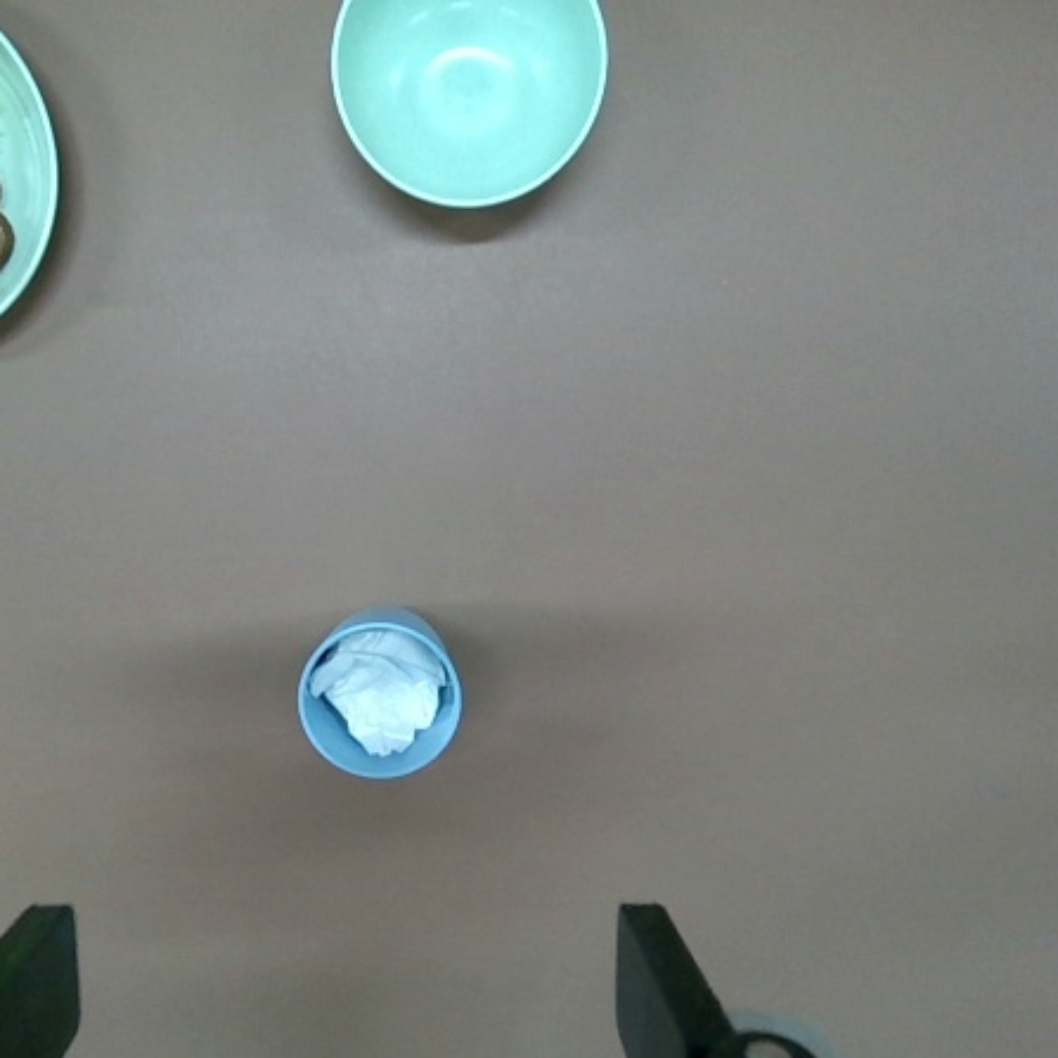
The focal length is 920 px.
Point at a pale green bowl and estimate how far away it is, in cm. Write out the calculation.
Location: (465, 95)
Edges: (337, 104), (600, 104)
Apparent size = 600 − 337 = 263 px
Physical size ≈ 13.1 cm
Distance = focal length × physical size ÷ apparent size = 920 × 13.1 ÷ 263 = 45.8 cm
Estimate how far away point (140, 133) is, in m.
0.498
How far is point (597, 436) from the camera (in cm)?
52.4
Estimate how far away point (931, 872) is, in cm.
56.7
